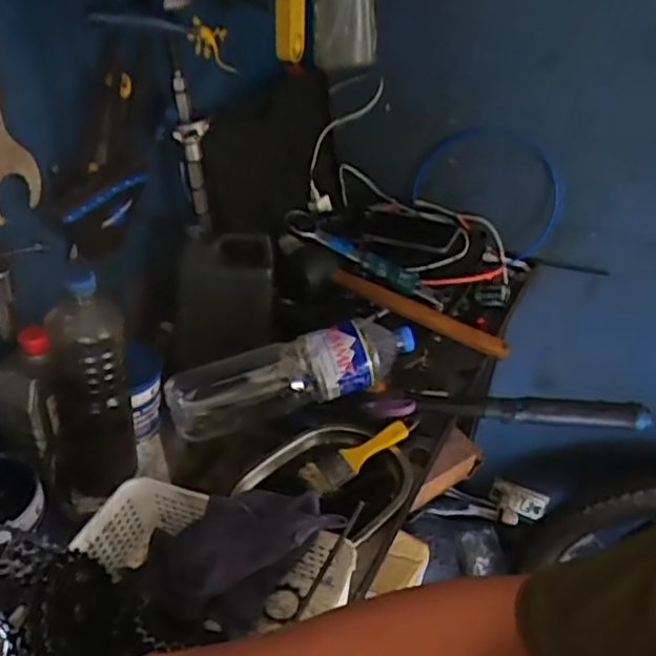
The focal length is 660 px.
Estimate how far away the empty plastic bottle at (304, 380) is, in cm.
82.4
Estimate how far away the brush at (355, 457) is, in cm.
77.8
